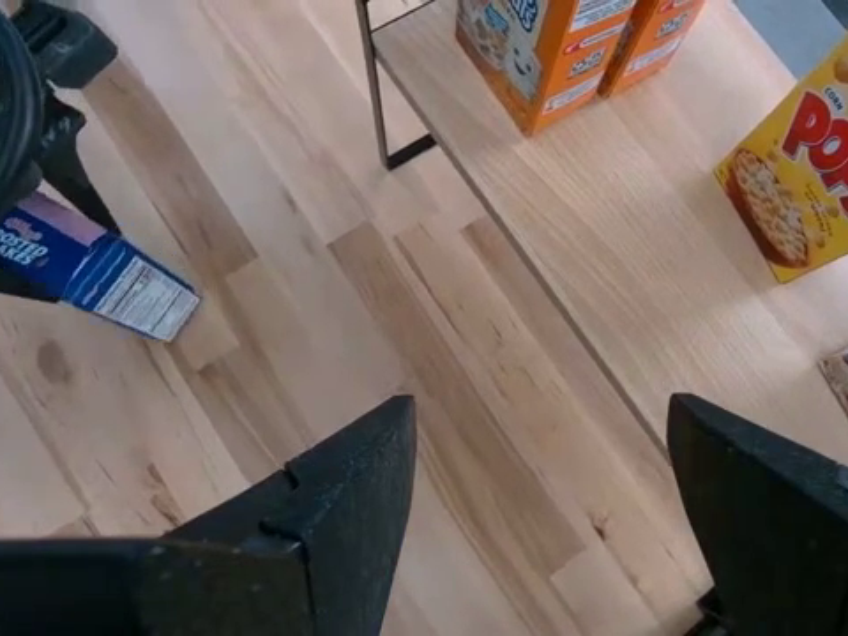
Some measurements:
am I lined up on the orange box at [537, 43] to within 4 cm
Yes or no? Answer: No
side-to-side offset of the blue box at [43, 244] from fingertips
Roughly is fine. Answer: Left 24 cm
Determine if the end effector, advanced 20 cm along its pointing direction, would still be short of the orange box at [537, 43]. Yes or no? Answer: No
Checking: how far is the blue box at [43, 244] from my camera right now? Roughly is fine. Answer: Approximately 28 cm
